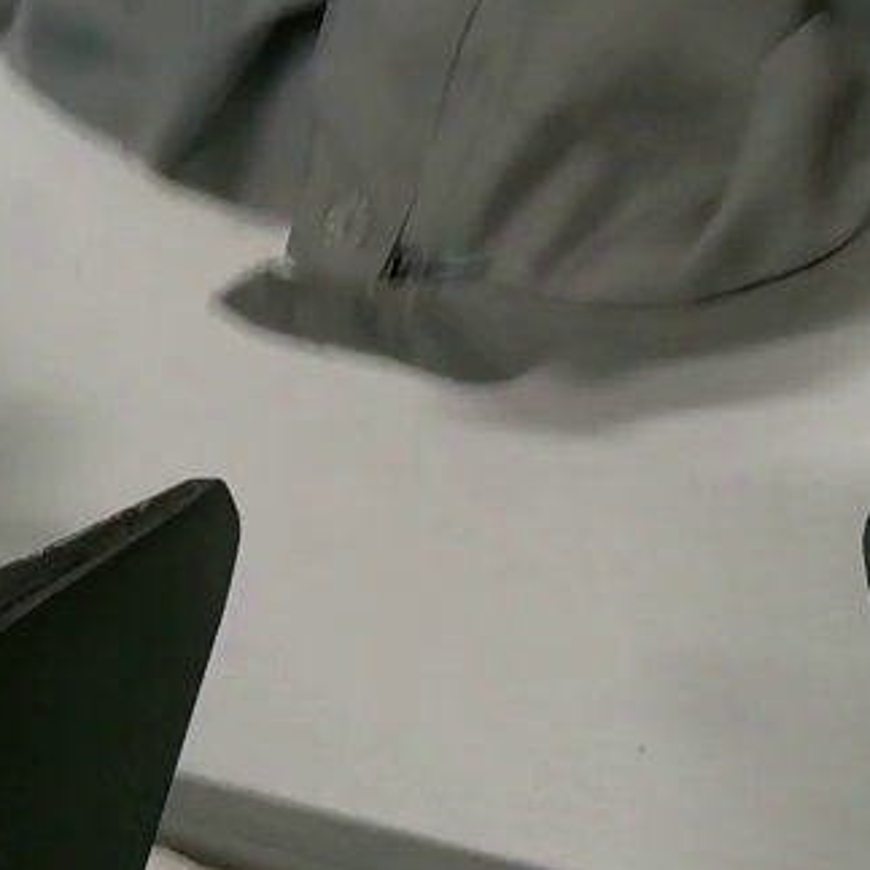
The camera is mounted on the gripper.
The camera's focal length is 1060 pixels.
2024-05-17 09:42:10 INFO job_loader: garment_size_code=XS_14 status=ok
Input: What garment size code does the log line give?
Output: XS_14
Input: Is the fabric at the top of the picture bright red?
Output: No, it's grey.
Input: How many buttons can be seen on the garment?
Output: One button can be seen.
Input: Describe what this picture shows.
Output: A crumpled grey garment with a button lies on a pale, flat surface, with dark gripper fingers at the edges of the view.
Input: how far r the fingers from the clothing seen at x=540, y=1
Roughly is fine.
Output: ~0.14 m
